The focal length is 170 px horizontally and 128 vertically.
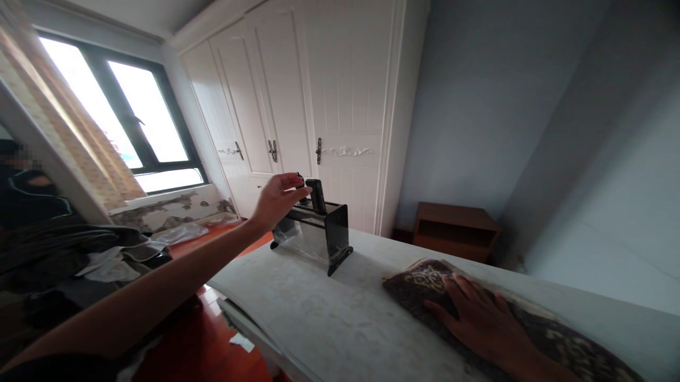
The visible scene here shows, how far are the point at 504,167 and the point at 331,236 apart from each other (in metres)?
1.40

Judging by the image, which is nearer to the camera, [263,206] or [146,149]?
[263,206]

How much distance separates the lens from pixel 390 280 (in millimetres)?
354

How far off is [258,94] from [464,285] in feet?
5.34

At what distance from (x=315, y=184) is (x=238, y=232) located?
162mm

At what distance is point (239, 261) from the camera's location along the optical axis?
46.8cm

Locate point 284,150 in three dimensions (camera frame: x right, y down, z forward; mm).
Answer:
(-387, -406, 1220)

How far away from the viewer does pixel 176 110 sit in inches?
65.45

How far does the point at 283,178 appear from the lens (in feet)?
1.01

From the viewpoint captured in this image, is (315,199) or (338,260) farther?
(338,260)

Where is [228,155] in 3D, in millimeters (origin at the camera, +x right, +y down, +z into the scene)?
(-1088, -486, 1652)

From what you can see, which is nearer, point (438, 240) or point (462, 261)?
point (462, 261)

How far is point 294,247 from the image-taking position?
466 millimetres

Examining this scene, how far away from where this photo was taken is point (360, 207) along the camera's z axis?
1.11 metres

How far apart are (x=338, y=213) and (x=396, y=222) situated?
4.755ft

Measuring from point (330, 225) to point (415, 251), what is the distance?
305 millimetres

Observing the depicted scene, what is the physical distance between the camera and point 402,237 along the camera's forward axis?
1685mm

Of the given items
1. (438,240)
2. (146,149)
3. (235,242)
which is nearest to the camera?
(235,242)

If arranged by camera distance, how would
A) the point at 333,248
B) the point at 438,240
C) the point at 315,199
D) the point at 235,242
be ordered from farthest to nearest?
the point at 438,240 > the point at 333,248 > the point at 315,199 > the point at 235,242

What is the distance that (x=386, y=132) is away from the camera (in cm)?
84.1

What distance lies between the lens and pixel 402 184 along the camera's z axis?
1493mm

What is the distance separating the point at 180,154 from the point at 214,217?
1.06 meters

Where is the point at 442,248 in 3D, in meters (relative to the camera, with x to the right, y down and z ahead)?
(0.799, 0.577, 1.253)
